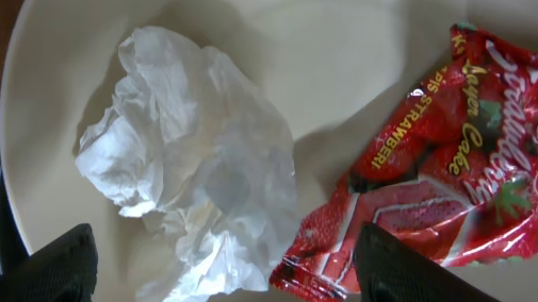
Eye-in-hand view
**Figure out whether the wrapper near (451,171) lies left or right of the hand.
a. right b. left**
a

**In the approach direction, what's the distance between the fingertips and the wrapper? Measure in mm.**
23 mm

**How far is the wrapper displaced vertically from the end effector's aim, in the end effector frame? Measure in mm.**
Up: 7 mm

